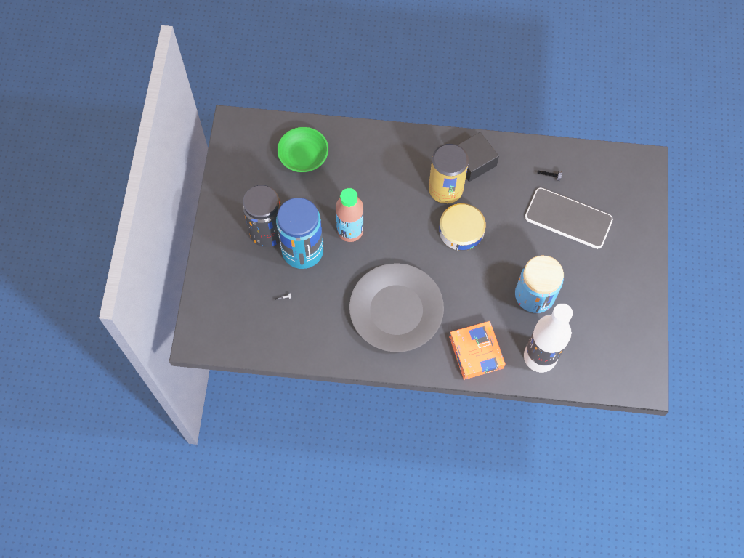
The surface at (576, 391) is at a depth of 184 cm.
The distance from the camera to the surface at (579, 410) is 249 cm.
The plate @ (396, 307) appears at a camera distance of 189 cm.
Between the box @ (479, 155) and the surface at (34, 307), the lens is nearest to the box @ (479, 155).
The direct distance between the surface at (63, 112) and the plate @ (396, 307) works out to 135 cm.
